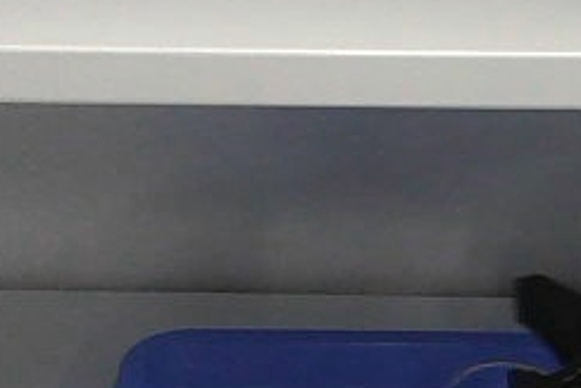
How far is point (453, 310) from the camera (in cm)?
78.9
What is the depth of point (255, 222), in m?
0.81
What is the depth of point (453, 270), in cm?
81.5
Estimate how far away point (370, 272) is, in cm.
82.0
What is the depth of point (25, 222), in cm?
80.3
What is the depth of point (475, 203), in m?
0.79
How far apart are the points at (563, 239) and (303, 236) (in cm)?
17.8
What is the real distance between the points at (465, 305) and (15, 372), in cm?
29.8
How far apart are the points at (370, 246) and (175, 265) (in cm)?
13.7
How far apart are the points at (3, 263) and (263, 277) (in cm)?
18.1
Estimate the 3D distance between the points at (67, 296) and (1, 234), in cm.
6.2
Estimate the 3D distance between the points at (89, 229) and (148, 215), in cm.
4.3
